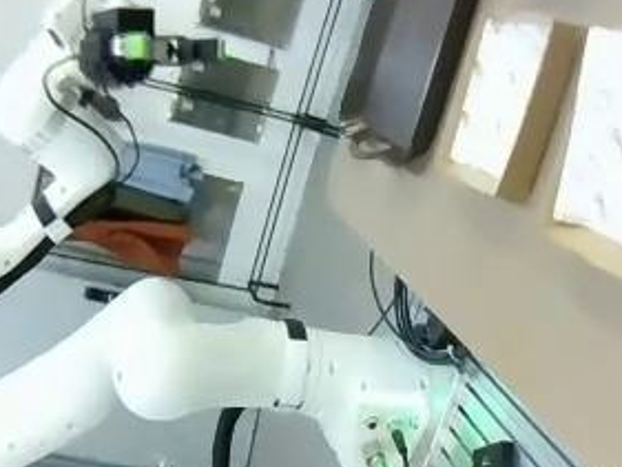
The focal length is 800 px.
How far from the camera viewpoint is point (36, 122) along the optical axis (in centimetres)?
89.1

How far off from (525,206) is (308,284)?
3.530 meters

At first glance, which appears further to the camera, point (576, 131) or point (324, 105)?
point (324, 105)

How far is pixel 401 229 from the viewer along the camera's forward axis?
826mm

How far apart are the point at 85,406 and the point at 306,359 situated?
272 mm

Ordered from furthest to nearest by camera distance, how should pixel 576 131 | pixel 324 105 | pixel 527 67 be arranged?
pixel 324 105 > pixel 527 67 > pixel 576 131

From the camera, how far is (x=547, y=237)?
1.830 ft

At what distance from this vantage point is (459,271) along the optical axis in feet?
2.235

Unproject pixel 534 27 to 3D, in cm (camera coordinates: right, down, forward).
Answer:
(17.7, -16.7, 61.2)

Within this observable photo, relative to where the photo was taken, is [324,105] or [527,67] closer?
[527,67]

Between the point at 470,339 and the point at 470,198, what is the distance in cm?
13.0

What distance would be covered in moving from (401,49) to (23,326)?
12.689 ft

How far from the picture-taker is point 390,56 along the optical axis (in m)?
0.942

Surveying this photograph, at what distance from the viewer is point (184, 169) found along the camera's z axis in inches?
173.87

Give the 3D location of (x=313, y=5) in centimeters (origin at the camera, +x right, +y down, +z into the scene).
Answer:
(0.0, -122.6, 420.6)

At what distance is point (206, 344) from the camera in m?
0.919

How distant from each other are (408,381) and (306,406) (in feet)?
0.420

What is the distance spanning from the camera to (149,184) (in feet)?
14.416

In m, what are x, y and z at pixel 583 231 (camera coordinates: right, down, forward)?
(0.173, -0.002, 0.491)

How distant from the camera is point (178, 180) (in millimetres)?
4423

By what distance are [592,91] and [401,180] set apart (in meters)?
0.379

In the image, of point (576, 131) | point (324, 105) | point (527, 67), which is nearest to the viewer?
point (576, 131)
